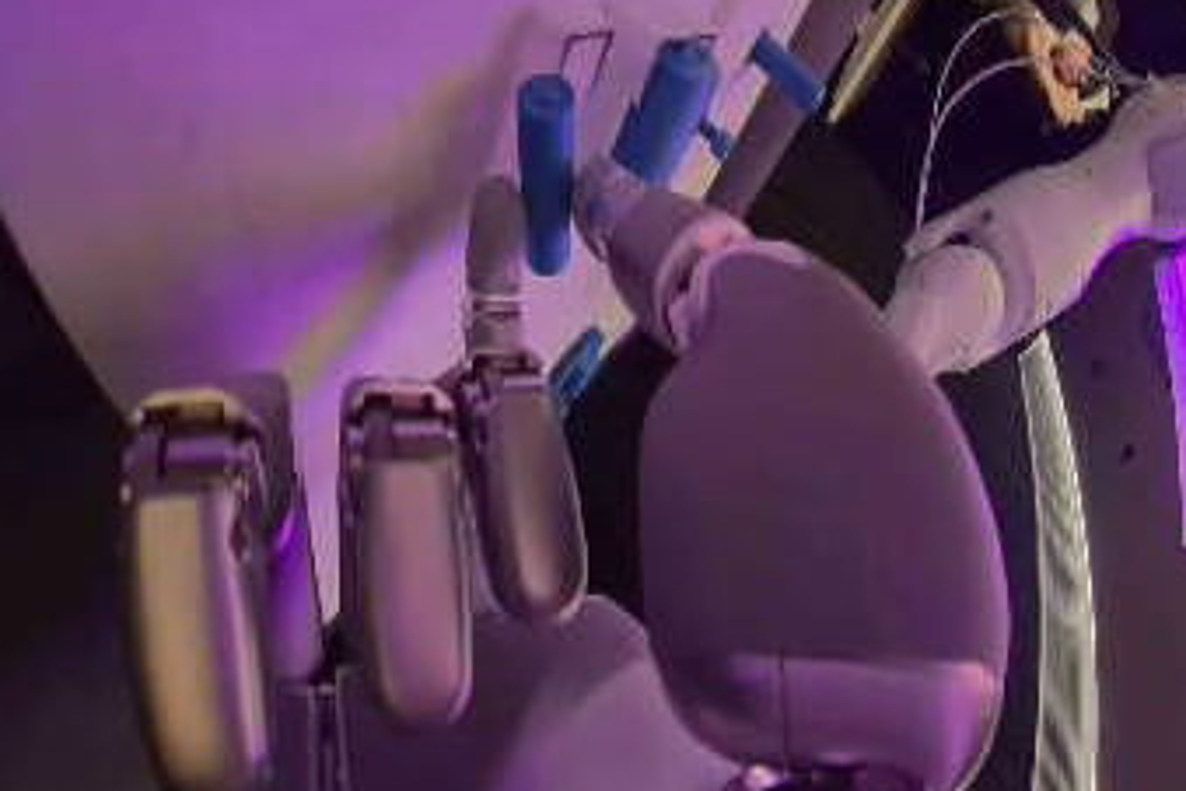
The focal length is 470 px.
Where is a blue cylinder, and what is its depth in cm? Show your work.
Pixel: (676, 89)
Opposite edges: (640, 93), (699, 124)
Apparent size = sqrt((699 - 640)**2 + (124 - 93)**2) = 67 px
Physical size ~ 2.1 cm
Depth = focal length * physical size / apparent size = 470 * 2.1 / 67 = 14.7 cm
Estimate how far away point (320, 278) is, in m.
0.106
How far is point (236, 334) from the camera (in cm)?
9.2
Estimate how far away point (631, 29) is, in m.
0.120
